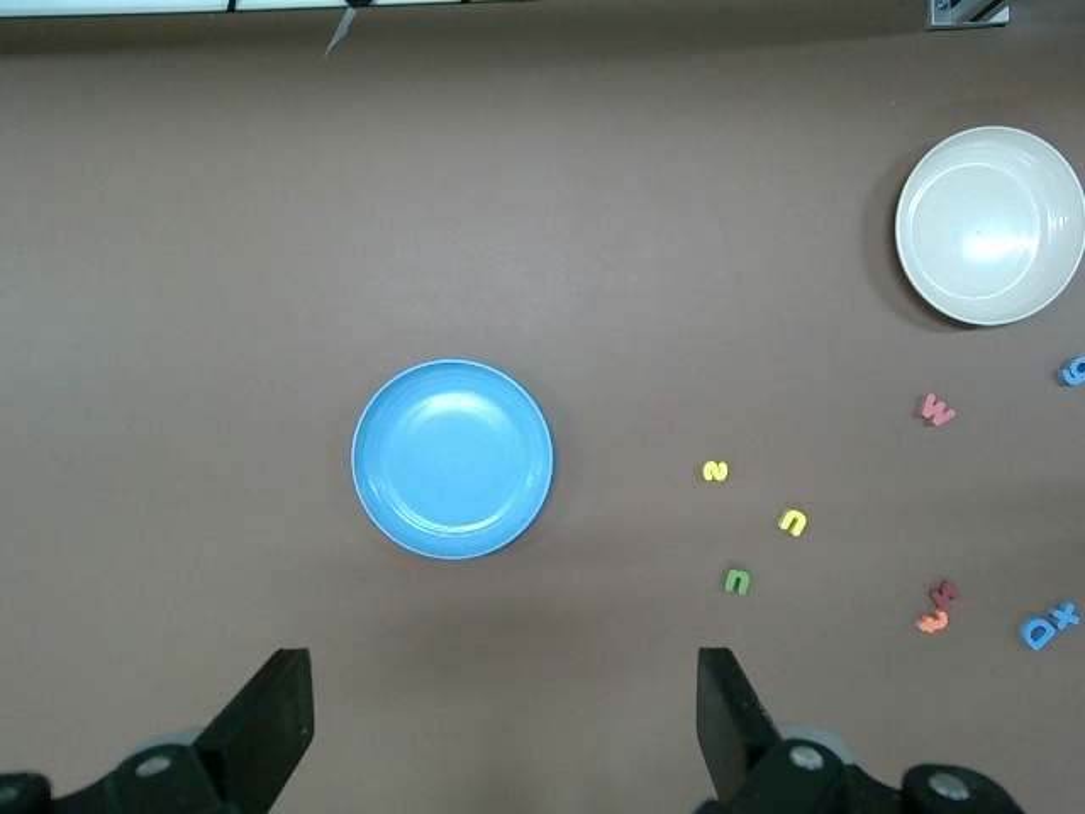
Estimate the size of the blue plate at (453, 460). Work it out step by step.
Physical span ≈ 19.9 cm
Edge pixels: (351, 459), (553, 459)
Span in the image = 553 − 351 = 202 px
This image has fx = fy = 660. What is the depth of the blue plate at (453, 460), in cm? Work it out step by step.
Depth = focal length × physical span / span in the image = 660 × 19.9 / 202 = 65.0 cm
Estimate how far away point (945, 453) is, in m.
0.69
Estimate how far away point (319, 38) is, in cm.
64.7
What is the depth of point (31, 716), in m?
0.67
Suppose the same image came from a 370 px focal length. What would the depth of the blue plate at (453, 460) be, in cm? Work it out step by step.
Depth = focal length × physical span / span in the image = 370 × 19.9 / 202 = 36.5 cm
